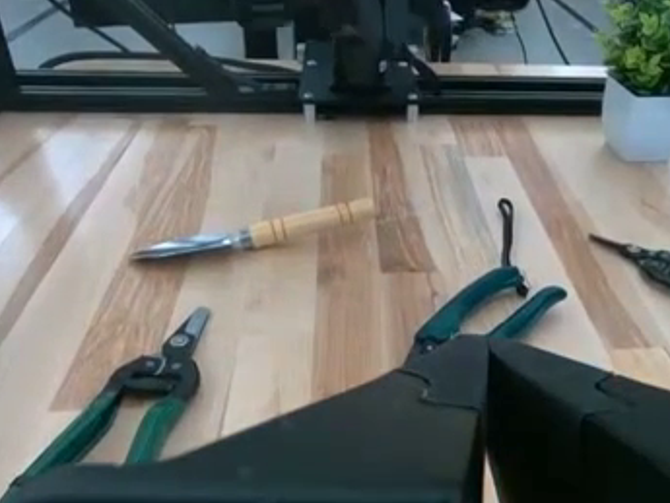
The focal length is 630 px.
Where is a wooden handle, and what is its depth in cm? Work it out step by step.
Pixel: (292, 226)
Edges: (251, 237), (373, 206)
Size in pixels = √((373 − 251)² + (237 − 206)²) = 126 px
True size ≈ 9.0 cm
Distance = focal length × true size ÷ size in pixels = 630 × 9.0 ÷ 126 = 45.0 cm
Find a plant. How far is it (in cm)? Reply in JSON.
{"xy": [663, 41], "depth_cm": 53.6}
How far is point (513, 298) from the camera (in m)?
0.42
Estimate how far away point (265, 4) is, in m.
0.38
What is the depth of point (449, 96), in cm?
68.9
